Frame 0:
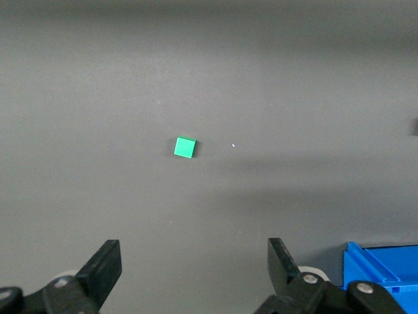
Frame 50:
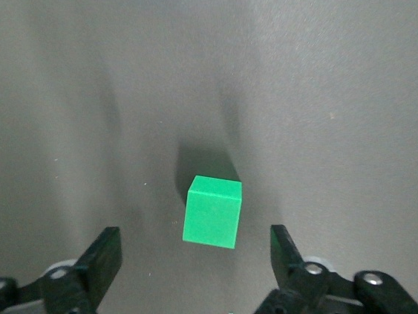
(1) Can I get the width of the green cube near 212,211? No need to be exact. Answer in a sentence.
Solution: A grasp on the green cube near 212,211 requires a jaw opening of about 35 mm.
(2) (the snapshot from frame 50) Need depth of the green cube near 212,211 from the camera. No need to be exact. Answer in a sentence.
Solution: Relative to the camera, the green cube near 212,211 sits at a depth of 185 mm.
